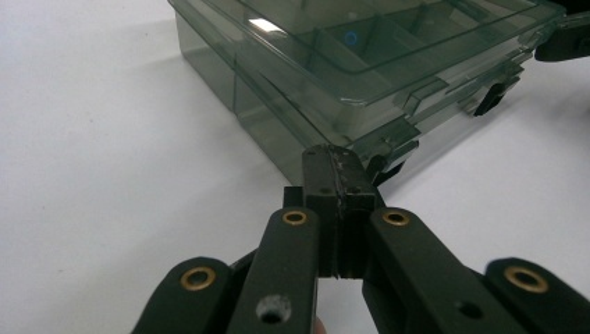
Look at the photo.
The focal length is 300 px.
**Question:** Find the distance between the point at (191, 159) and the camera. Tell me briefly.
**Answer:** Approximately 14.0 centimeters.

**Question:** Which has the larger distance to the camera, the point at (95, 28) or the point at (71, 106)? Answer in a sentence.
**Answer:** The point at (95, 28) is deeper.

**Question:** How far away from the viewer does the point at (381, 226) sit? Tell me briefly.
**Answer:** Maybe 6.8 centimeters.

**Question:** Can you tell me whether the point at (159, 116) or the point at (22, 265) is closer to the camera? Tell me briefly.
**Answer:** The point at (22, 265), I think.

**Question:** What's the depth to the point at (105, 18)? Tell me briefly.
**Answer:** Estimated at 19.2 centimeters.

